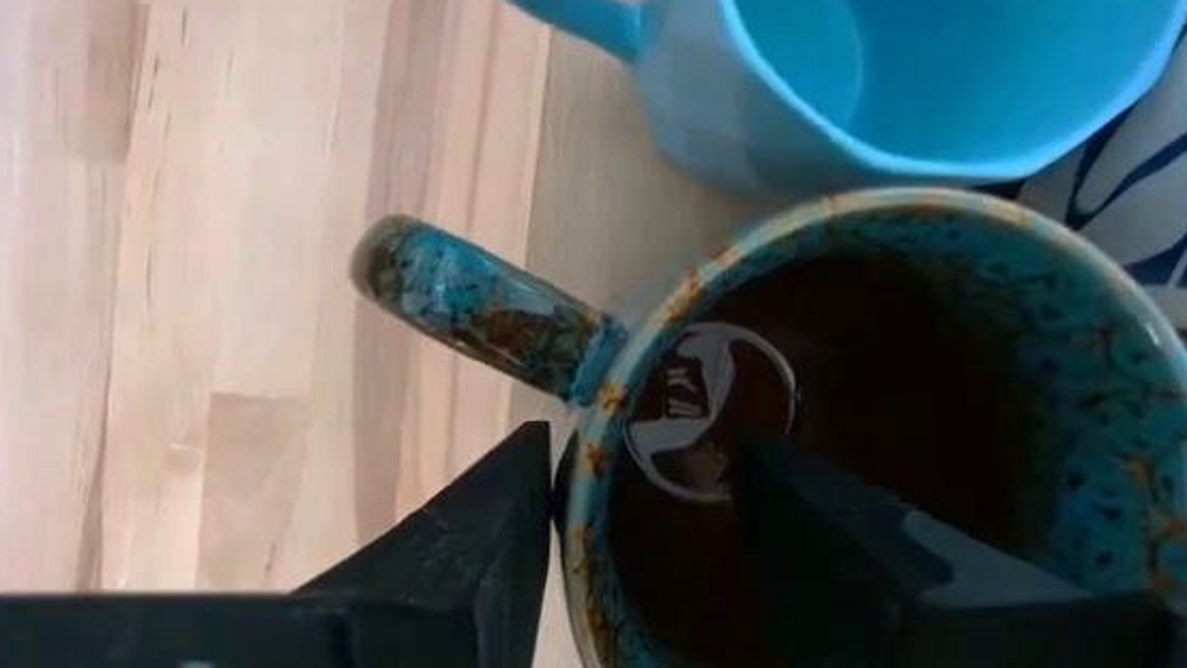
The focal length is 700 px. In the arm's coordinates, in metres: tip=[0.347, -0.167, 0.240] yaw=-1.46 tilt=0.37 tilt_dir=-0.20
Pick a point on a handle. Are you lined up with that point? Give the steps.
Handle: pixel (494, 312)
Spot straight below the gripper: (547, 359)
Error right in the image ≈ -0.024 m
Error up in the image ≈ 0.021 m
Image right, in the arm's axes = (cos(yaw), sin(yaw)) = (cos(-1.46), sin(-1.46)) = (0.111, -0.994)
Image up, in the arm's axes = (-sin(yaw), cos(yaw)) = (0.994, 0.111)
Move = error right × image right + error up × image up = -0.024 × (0.111, -0.994) + 0.021 × (0.994, 0.111) = (0.018, 0.026) m
Target = tip + move = (0.347, -0.167) + (0.018, 0.026) = (0.365, -0.141) m
Length of the move = √(0.018² + 0.026²) = 0.032 m
Lined up (within 0.02 m)? 0.032 ≥ 0.02, so no
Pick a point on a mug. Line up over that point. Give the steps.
Mug: pixel (1024, 447)
Spot straight below the gripper: (547, 359)
Error right in the image ≈ 0.076 m
Error up in the image ≈ -0.003 m
Image right, in the arm's axes = (cos(yaw), sin(yaw)) = (cos(-1.46), sin(-1.46)) = (0.111, -0.994)
Image up, in the arm's axes = (-sin(yaw), cos(yaw)) = (0.994, 0.111)
Move = error right × image right + error up × image up = 0.076 × (0.111, -0.994) + (-0.003) × (0.994, 0.111) = (0.005, -0.076) m
Target = tip + move = (0.347, -0.167) + (0.005, -0.076) = (0.352, -0.243) m
Length of the move = √(0.005² + (-0.076)²) = 0.076 m
Lined up already (within 0.02 m)? 0.076 ≥ 0.02, so no
